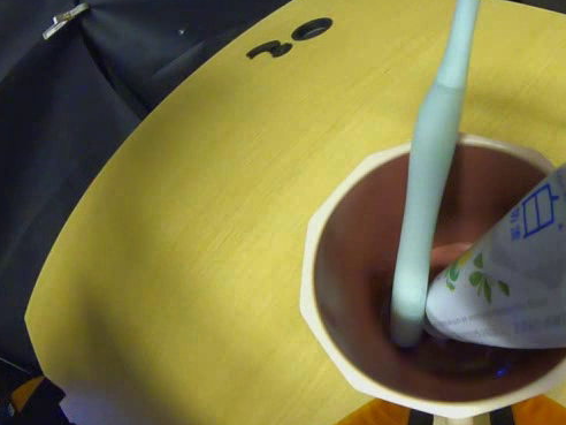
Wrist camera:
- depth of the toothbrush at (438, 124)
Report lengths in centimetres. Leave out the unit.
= 8.1
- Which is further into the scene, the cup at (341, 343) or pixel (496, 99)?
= pixel (496, 99)
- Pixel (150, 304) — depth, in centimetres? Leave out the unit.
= 32.9
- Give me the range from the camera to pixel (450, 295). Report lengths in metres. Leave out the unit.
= 0.096
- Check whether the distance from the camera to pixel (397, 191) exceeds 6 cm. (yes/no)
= yes
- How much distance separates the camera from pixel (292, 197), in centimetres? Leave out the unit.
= 29.3
